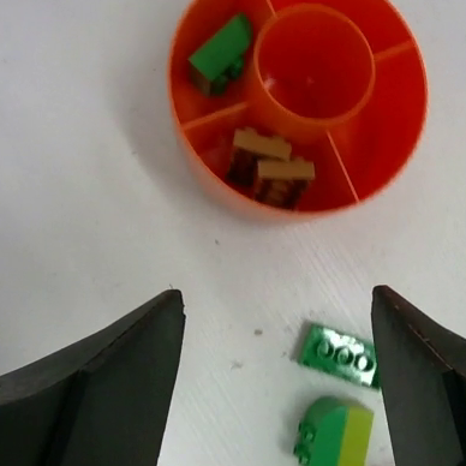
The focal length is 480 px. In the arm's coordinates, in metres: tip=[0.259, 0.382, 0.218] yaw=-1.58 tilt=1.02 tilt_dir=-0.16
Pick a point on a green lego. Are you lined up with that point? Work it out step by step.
Green lego: pixel (217, 59)
Going straight down, the gripper lands at: (222, 298)
Gap right in the image: about -0.010 m
Gap up in the image: about 0.143 m
Image right, in the arm's axes = (cos(yaw), sin(yaw)) = (cos(-1.58), sin(-1.58)) = (-0.009, -1.000)
Image up, in the arm's axes = (-sin(yaw), cos(yaw)) = (1.000, -0.009)
Move = gap right * image right + gap up * image up = -0.010 * (-0.009, -1.000) + 0.143 * (1.000, -0.009) = (0.143, 0.009) m
New position = tip + move = (0.259, 0.382) + (0.143, 0.009) = (0.402, 0.391) m
Distance to move = sqrt(0.143^2 + 0.009^2) = 0.143 m
Lined up (within 0.02 m)? 0.143 >= 0.02, so no
